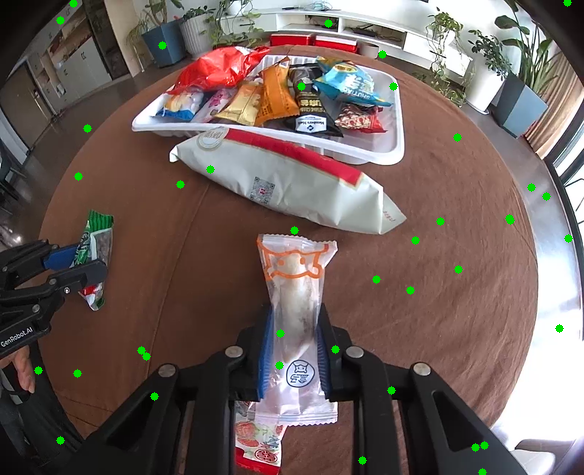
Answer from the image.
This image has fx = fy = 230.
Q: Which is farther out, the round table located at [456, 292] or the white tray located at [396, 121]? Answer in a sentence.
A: Of the round table located at [456, 292] and the white tray located at [396, 121], the more remote from the camera is the white tray.
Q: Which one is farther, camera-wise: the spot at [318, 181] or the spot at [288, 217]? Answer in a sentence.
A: As for the spot at [318, 181] and the spot at [288, 217], the farther away is the spot at [288, 217].
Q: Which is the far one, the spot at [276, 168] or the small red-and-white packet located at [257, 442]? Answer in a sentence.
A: Depth comparison of the spot at [276, 168] and the small red-and-white packet located at [257, 442]: the farther is the spot at [276, 168].
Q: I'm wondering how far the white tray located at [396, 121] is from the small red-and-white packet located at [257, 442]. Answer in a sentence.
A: Between the small red-and-white packet located at [257, 442] and the white tray located at [396, 121], the distance is 25.5 centimetres.
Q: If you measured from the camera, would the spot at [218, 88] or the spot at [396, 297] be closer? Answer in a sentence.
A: Of the spot at [396, 297] and the spot at [218, 88], the one nearer the lens is the spot at [396, 297].
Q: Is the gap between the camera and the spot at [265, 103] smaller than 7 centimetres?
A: Nope.
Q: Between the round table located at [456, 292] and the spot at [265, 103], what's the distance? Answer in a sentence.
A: From the round table located at [456, 292] to the spot at [265, 103] it is 21.9 centimetres.
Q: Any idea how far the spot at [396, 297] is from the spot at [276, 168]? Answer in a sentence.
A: The actual distance between the spot at [396, 297] and the spot at [276, 168] is close to 11.0 centimetres.
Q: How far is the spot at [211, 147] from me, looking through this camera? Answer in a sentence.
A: The range from the camera to the spot at [211, 147] is 13.4 centimetres.
